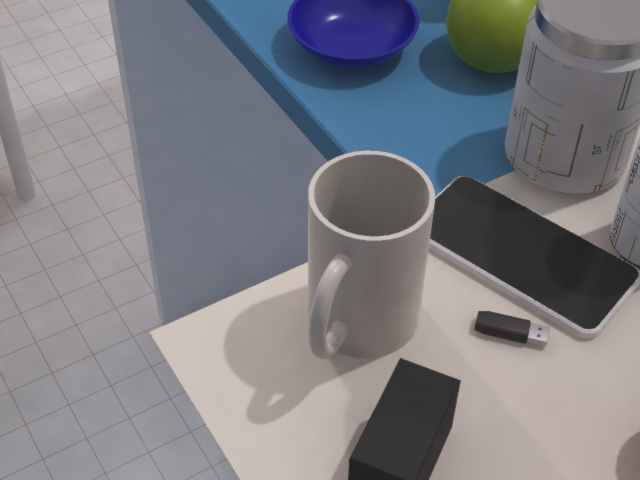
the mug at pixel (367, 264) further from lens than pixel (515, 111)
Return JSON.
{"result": false}
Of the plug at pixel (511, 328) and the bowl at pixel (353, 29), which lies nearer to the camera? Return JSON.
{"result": "plug"}
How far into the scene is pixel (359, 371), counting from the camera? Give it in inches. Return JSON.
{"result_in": 24.7}
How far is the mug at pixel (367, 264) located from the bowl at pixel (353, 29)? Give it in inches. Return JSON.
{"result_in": 13.1}
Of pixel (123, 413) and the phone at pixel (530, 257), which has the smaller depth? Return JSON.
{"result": "phone at pixel (530, 257)"}
